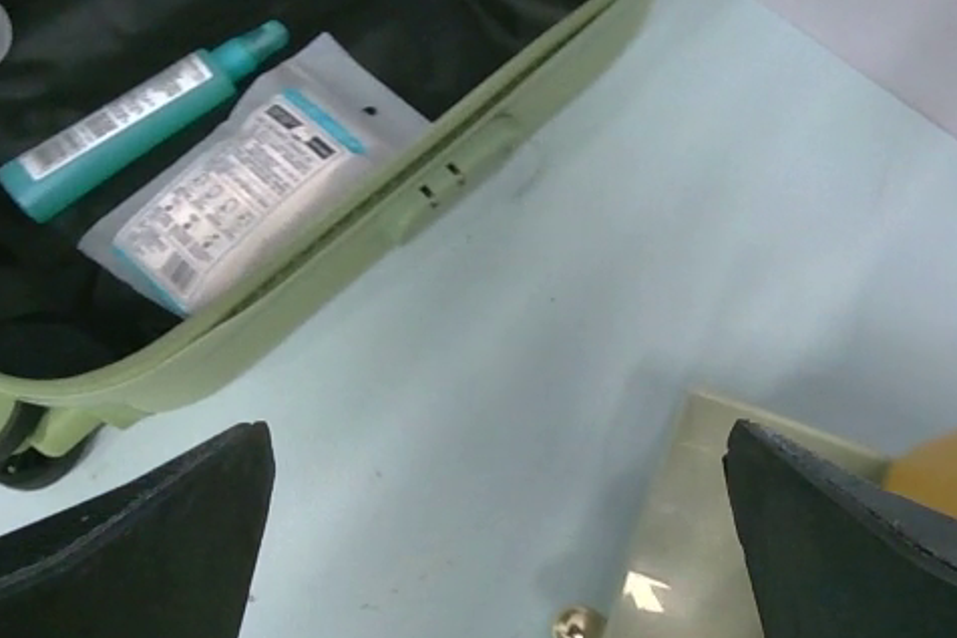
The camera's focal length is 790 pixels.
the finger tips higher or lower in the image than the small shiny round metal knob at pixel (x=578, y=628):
Higher
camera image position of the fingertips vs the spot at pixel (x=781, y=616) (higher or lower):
Higher
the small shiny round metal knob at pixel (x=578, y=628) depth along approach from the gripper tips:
34mm
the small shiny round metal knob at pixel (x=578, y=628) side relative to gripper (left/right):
Right
